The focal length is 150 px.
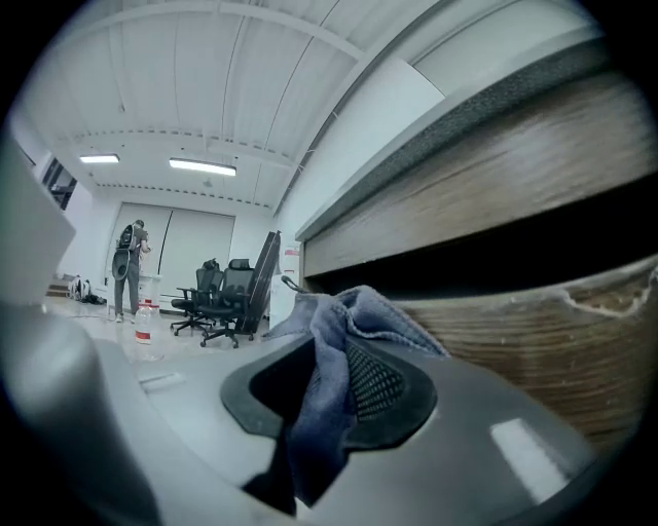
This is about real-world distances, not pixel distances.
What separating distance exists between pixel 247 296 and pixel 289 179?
2.050m

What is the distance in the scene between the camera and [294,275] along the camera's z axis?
148.9 centimetres

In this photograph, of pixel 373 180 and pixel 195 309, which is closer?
pixel 373 180

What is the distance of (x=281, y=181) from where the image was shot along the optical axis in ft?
8.833

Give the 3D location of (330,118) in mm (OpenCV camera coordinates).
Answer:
(-44, -1718, 1466)

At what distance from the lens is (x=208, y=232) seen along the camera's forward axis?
2.881m

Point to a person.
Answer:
[128, 266]

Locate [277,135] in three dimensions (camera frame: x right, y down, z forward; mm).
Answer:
(-814, -1809, 1773)

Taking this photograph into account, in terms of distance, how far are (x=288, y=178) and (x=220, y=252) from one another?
7.161 feet

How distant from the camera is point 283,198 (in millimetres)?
3108

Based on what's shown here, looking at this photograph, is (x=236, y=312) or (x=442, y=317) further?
(x=236, y=312)

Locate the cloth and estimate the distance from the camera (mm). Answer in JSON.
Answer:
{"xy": [330, 349], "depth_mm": 99}

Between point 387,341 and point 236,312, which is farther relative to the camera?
point 236,312

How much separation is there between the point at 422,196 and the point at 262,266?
2.507 meters

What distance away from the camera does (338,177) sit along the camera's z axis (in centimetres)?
124.5

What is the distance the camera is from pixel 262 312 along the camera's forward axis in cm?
221.0

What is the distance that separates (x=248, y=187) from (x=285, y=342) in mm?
3579

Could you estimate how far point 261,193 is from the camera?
3.034 m

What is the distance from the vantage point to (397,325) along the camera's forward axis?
9.1 cm
